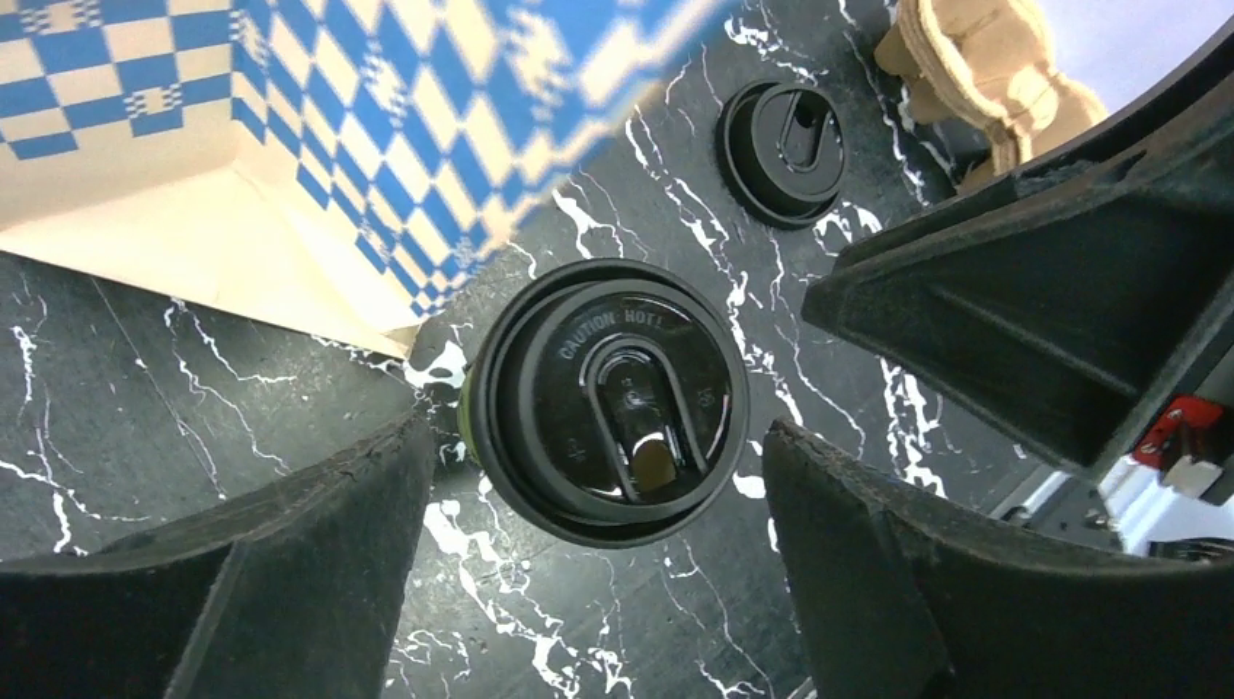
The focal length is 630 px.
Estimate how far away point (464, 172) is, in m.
0.108
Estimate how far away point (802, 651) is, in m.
0.340
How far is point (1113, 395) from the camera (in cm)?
13.4
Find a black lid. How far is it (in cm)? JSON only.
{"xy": [777, 131], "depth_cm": 35.2}
